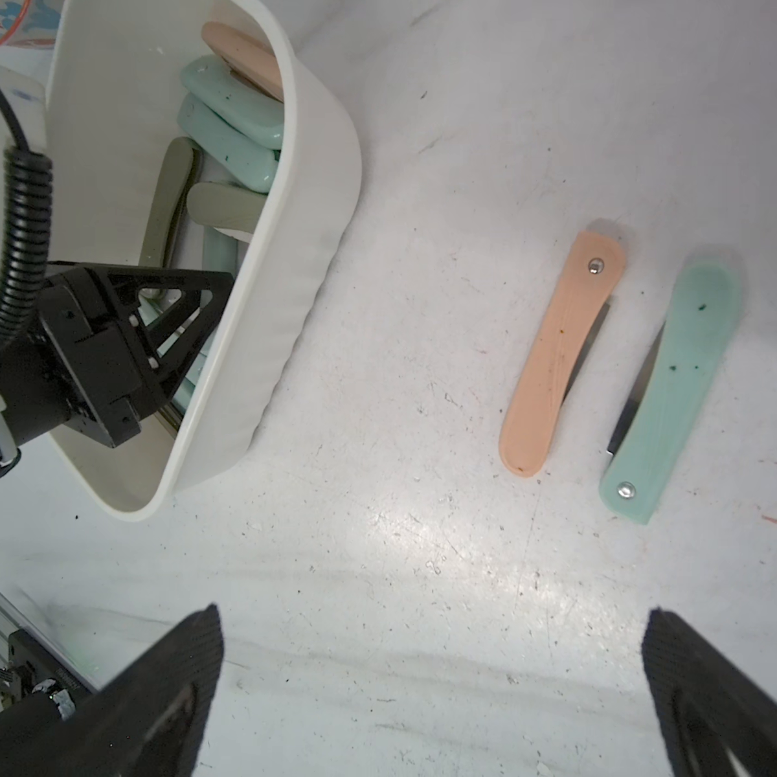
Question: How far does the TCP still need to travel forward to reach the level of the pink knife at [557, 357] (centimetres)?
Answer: 10.5 cm

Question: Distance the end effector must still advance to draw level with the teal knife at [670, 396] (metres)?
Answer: 0.084 m

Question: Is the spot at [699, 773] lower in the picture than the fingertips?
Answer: yes

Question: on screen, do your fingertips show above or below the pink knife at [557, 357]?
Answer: below

